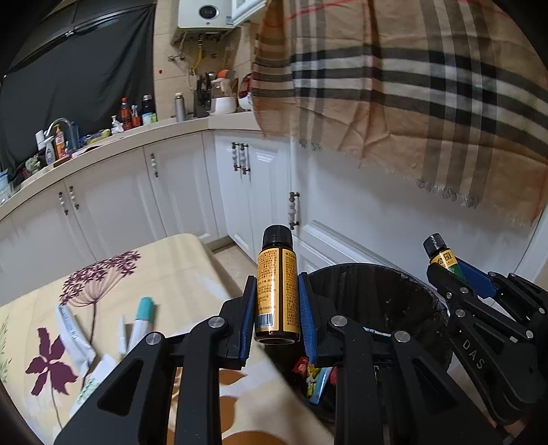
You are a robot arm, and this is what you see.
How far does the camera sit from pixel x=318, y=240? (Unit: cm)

about 57.8 centimetres

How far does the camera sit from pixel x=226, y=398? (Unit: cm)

about 11.9 centimetres

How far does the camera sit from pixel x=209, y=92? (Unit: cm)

about 105.2 centimetres

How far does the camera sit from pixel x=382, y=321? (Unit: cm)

about 33.5 centimetres

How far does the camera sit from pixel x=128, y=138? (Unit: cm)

about 67.3 centimetres

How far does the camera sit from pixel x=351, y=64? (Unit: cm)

about 24.4 centimetres

